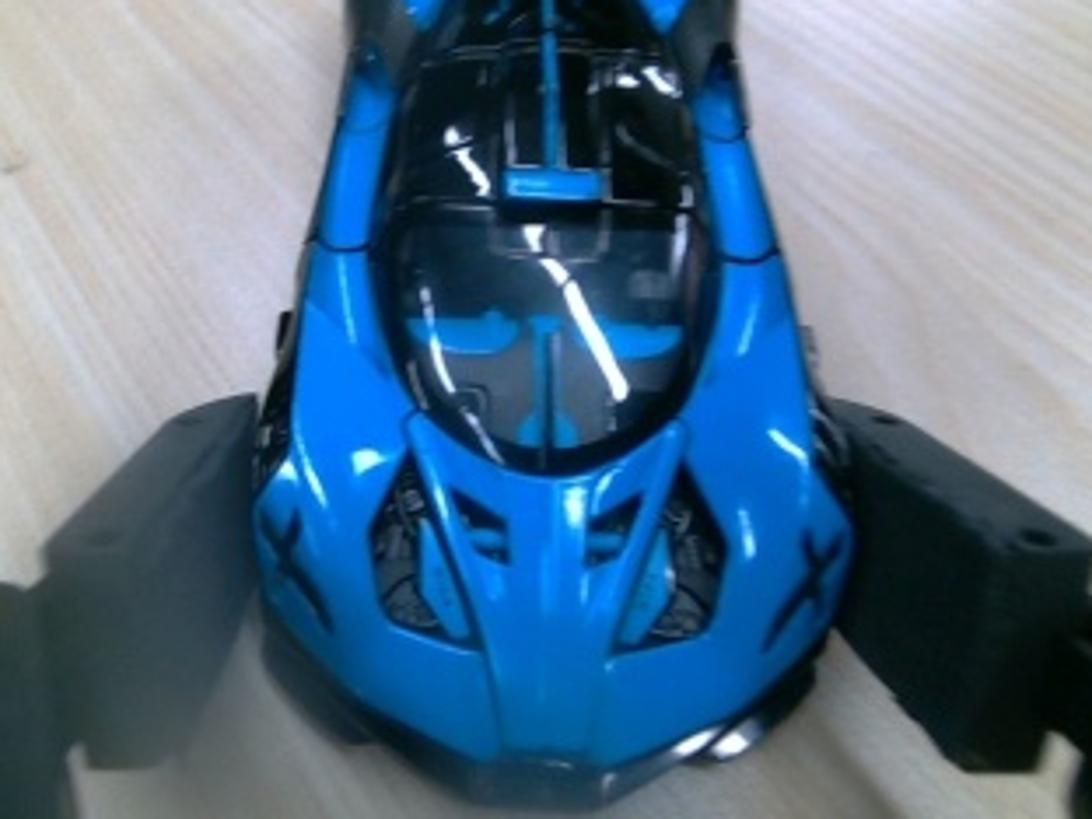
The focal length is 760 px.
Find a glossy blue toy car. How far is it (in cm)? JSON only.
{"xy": [554, 530], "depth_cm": 7.3}
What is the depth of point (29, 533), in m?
0.106
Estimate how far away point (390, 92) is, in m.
0.099
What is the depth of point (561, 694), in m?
0.069
